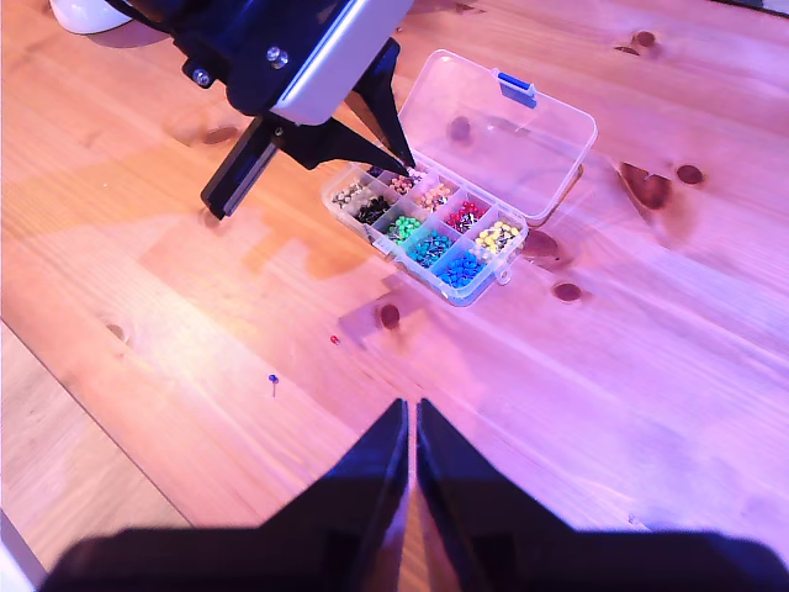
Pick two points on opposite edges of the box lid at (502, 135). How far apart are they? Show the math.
Actual size ≈ 12.4 cm
Edges: (413, 87), (575, 175)
Size in pixels = √((575 - 413)² + (175 - 87)²) = 184 px
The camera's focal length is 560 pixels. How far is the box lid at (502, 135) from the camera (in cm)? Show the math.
Distance from the camera = focal length × actual size / size in pixels = 560 × 12.4 / 184 = 37.7 cm
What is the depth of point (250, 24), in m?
0.186
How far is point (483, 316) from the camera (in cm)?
31.6
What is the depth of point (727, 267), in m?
0.303
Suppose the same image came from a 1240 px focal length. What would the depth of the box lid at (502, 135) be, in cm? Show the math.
Distance from the camera = focal length × actual size / size in pixels = 1240 × 12.4 / 184 = 83.6 cm
